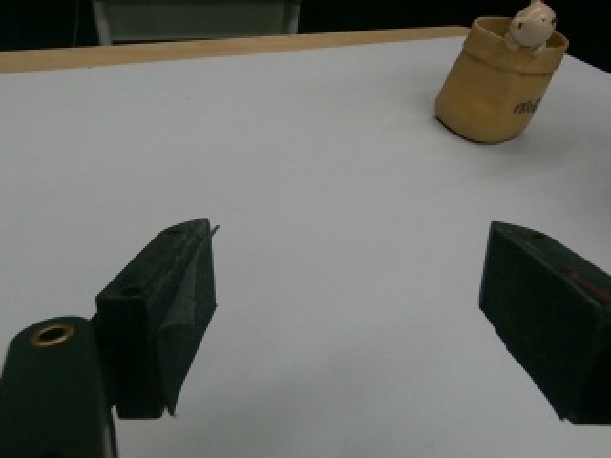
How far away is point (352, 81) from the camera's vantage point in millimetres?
400

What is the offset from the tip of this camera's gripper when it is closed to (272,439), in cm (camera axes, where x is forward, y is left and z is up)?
(3.5, 2.2, -6.9)

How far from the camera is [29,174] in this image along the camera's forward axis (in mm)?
235

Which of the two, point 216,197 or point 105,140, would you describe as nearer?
point 216,197

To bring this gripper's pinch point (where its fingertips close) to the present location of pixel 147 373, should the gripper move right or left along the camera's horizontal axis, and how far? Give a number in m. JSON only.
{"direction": "left", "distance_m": 0.037}

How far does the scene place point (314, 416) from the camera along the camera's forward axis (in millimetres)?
157

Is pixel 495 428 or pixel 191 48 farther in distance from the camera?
pixel 191 48

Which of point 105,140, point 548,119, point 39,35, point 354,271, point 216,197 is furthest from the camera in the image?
point 39,35

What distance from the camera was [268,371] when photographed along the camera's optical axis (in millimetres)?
168

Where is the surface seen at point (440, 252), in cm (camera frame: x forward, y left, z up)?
(23.4, -7.6, -1.4)

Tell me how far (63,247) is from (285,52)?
31.9 cm

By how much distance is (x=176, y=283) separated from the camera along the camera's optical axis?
0.08 metres

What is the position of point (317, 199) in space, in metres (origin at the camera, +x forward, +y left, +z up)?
(0.255, -0.008, 0.018)

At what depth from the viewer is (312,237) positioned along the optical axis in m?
0.23

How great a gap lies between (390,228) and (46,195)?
0.19m

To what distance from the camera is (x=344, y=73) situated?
410 millimetres

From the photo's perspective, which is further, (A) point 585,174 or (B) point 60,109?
(A) point 585,174

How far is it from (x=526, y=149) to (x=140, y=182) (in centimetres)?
30.0

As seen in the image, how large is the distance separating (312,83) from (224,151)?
0.15 metres

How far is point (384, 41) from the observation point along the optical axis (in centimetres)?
54.5

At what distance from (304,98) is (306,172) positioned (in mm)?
111

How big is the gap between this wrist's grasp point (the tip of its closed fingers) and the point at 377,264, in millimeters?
112

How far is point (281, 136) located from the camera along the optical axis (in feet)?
1.00

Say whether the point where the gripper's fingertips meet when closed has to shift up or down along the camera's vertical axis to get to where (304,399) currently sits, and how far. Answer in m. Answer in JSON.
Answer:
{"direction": "down", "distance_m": 0.059}

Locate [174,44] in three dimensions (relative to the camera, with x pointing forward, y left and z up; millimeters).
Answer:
(452, 143, 201)

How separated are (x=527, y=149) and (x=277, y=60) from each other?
248 millimetres

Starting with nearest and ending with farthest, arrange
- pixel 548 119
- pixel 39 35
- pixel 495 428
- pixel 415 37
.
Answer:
1. pixel 495 428
2. pixel 548 119
3. pixel 415 37
4. pixel 39 35
